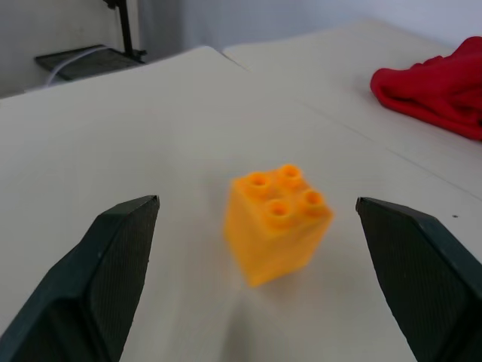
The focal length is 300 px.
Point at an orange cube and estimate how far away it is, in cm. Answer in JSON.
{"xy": [279, 218], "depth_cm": 11.9}
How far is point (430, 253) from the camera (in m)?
0.065
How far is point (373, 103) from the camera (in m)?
0.287
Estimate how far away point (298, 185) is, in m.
0.131
